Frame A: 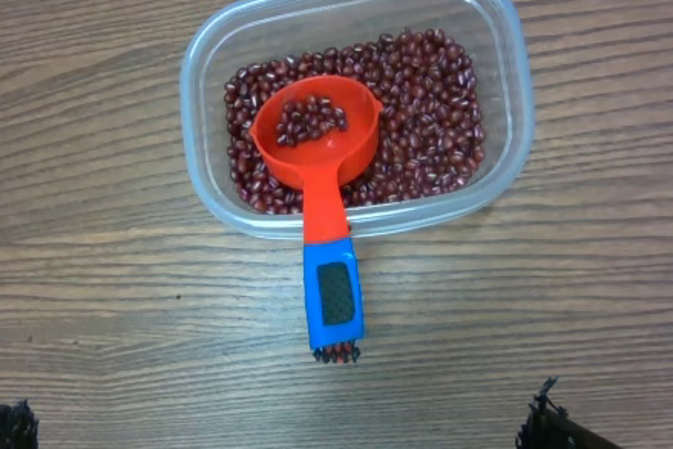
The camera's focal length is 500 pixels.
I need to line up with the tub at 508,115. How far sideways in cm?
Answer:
10.1 right
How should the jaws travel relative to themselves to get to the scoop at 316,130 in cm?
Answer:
1.8 right, 1.7 up and 20.7 forward
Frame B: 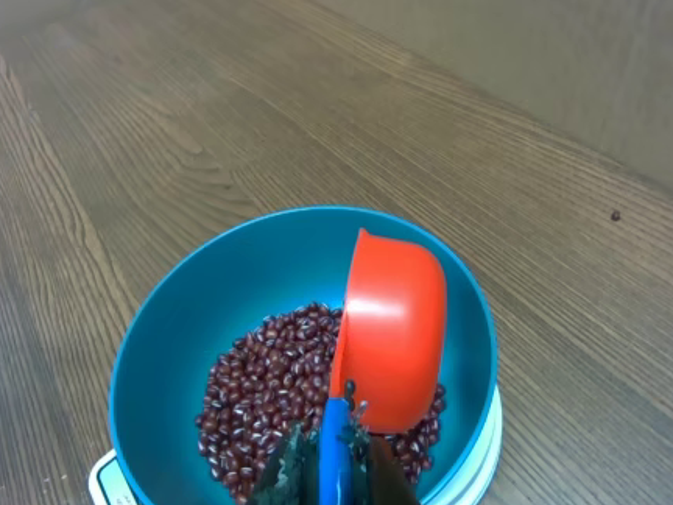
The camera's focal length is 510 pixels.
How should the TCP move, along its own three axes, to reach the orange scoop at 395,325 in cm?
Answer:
1.2 right, 0.2 up and 4.8 forward
